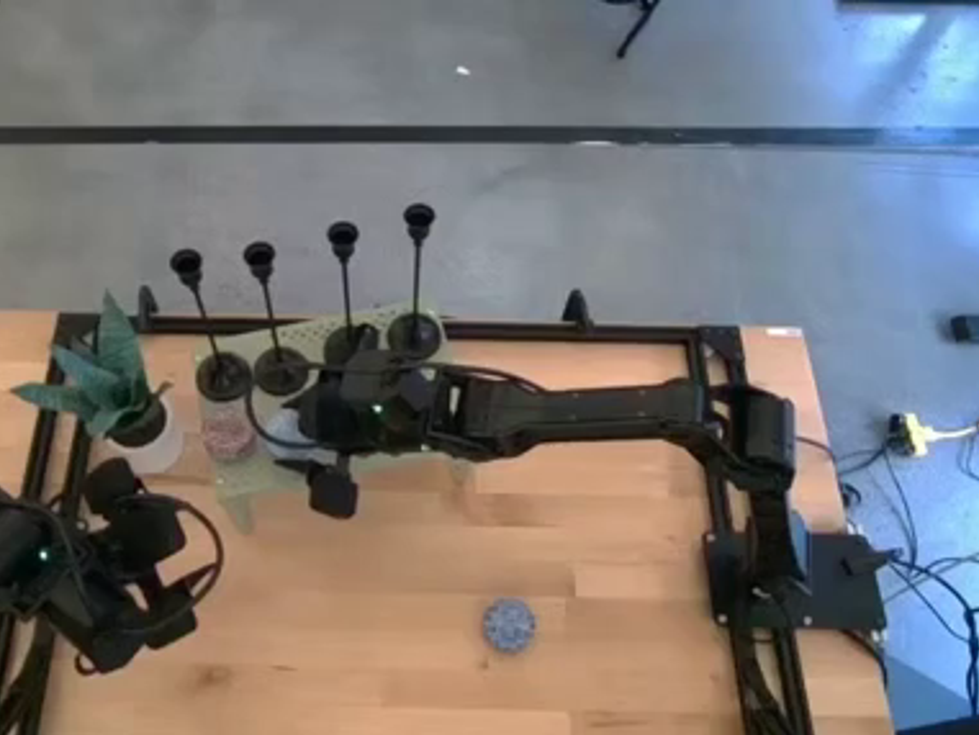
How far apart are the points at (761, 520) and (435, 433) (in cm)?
35.8
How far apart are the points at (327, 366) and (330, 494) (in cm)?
14.3
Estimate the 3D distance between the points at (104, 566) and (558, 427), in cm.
43.4
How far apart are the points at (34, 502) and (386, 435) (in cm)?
33.8
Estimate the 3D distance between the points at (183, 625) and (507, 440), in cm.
35.2
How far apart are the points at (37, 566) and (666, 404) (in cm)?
56.1
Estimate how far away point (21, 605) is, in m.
0.671
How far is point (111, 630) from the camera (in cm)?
67.2
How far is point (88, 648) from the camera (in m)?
0.658
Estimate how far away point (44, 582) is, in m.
0.669
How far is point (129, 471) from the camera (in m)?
0.808
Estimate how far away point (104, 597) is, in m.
0.677
